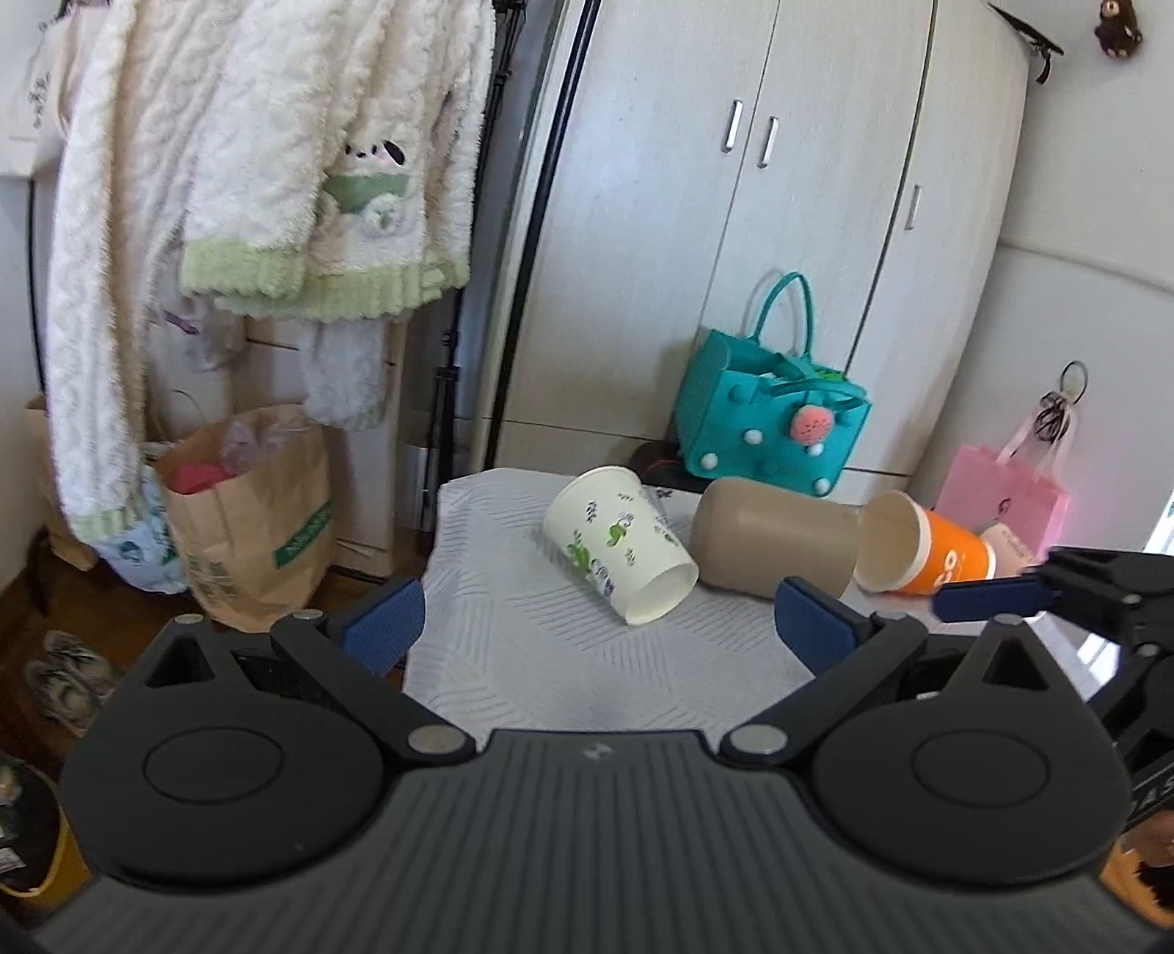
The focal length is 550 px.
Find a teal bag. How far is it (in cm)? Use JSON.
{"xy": [764, 415], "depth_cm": 81.9}
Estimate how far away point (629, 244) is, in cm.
86.0
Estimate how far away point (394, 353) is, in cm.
99.7
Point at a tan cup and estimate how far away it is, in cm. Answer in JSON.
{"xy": [756, 534], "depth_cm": 33.3}
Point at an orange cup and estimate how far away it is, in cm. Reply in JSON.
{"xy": [910, 551], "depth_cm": 36.4}
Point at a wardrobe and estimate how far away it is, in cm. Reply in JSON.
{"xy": [739, 144], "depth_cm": 80.2}
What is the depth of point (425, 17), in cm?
41.7
